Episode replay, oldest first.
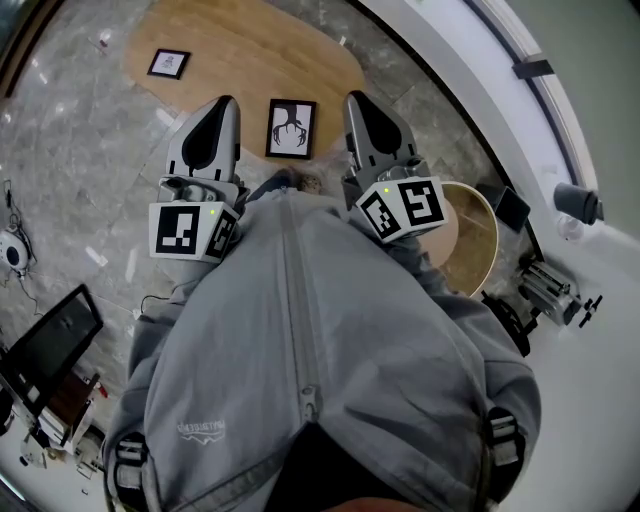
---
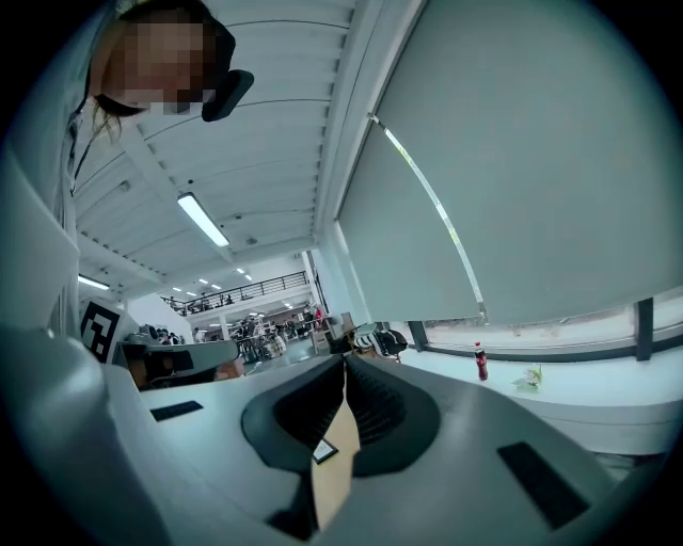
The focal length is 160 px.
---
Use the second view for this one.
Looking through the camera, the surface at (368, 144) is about 1.43 m away.
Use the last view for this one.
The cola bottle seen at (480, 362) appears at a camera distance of 0.70 m.
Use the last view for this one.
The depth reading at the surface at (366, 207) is 1.86 m.
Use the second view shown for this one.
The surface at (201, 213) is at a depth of 1.55 m.
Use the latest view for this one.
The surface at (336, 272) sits 2.98 m from the camera.
